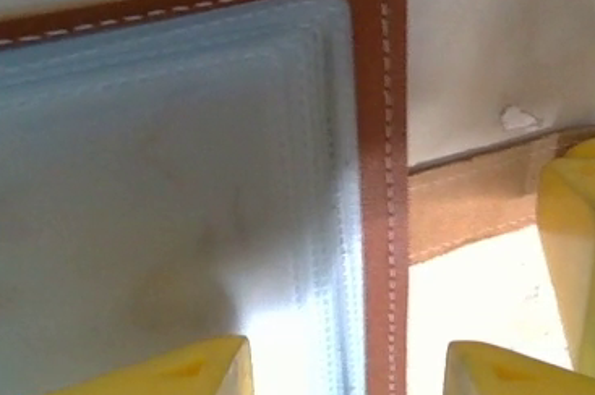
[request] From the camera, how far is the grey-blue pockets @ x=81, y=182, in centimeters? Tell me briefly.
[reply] Roughly 7.5 cm.
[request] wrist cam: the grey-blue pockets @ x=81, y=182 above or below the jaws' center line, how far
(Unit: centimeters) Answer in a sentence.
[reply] Go 3.4 cm up.
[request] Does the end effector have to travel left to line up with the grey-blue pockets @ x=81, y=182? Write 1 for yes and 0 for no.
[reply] 1
